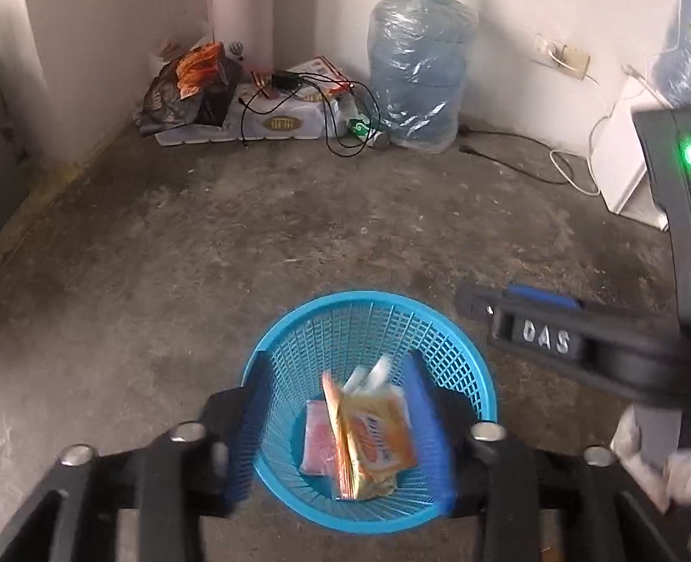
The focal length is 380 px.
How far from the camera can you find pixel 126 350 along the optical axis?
0.573m

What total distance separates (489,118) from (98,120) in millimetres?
1171

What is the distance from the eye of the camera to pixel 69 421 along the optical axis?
1.583ft

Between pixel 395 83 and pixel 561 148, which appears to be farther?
pixel 561 148

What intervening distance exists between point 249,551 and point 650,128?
58.6cm

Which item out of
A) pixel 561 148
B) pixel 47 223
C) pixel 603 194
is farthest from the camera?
pixel 561 148

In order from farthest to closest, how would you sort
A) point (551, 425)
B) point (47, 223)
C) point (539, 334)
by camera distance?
point (47, 223)
point (551, 425)
point (539, 334)

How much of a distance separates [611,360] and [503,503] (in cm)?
5.8

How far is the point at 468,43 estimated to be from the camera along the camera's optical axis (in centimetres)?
77.1

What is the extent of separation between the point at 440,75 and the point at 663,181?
87.3cm

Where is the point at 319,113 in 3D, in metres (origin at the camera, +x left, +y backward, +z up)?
(0.064, -0.887, 0.416)

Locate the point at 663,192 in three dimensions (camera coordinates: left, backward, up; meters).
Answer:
(-0.103, -0.090, 0.027)

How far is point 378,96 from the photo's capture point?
2.968 ft

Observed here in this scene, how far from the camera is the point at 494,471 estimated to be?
7.3 cm

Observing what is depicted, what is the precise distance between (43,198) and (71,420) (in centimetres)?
63.1

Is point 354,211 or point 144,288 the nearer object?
point 144,288

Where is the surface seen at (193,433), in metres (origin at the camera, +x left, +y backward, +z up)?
(0.036, -0.082, -0.037)

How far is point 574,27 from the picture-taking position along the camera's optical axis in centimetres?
75.5

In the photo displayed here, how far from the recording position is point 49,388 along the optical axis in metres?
0.506

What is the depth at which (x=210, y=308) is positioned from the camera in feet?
2.091

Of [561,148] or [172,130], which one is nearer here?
[172,130]

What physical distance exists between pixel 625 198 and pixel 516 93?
0.449 metres

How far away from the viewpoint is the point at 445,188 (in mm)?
868
